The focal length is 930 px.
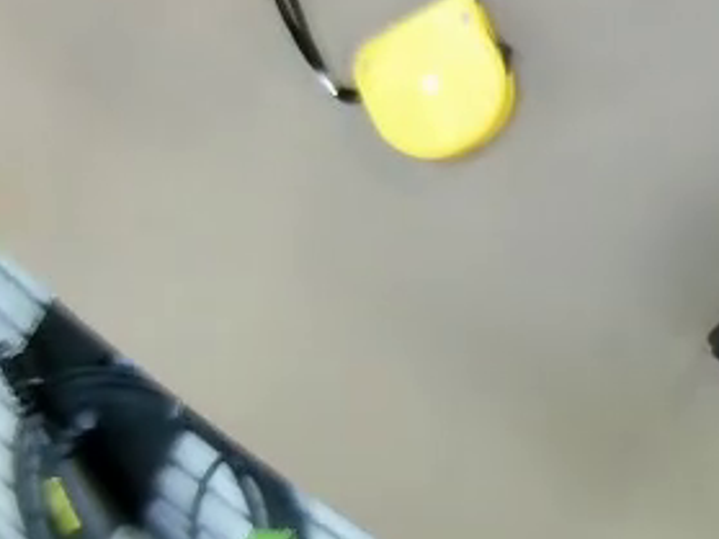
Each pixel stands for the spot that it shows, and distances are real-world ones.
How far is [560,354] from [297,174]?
0.455ft

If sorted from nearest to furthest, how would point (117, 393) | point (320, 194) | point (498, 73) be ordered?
1. point (498, 73)
2. point (320, 194)
3. point (117, 393)

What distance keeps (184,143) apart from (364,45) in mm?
99

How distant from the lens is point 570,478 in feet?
1.250

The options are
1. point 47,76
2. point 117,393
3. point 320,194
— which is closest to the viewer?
point 320,194

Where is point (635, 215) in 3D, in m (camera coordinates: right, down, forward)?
(0.109, -0.022, 0.360)

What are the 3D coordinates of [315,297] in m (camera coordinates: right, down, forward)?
(-0.020, 0.012, 0.414)

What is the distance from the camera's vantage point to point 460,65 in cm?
35.8

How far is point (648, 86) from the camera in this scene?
353 mm

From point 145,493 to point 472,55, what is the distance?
410 mm

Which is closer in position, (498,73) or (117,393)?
(498,73)

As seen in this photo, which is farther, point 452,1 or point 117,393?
point 117,393

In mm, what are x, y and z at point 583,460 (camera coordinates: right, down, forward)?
(92, 80, 378)

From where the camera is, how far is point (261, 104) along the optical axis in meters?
0.415

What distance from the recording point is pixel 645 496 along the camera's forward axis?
14.56 inches

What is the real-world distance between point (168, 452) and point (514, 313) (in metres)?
0.320

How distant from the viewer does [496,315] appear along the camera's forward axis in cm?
38.5

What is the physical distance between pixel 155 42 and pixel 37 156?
0.091 m

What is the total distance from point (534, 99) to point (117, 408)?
0.383 meters

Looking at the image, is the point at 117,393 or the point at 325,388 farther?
the point at 117,393

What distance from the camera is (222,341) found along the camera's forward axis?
1.424ft

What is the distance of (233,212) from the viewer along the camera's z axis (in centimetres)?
42.6

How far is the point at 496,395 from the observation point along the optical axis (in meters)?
0.389
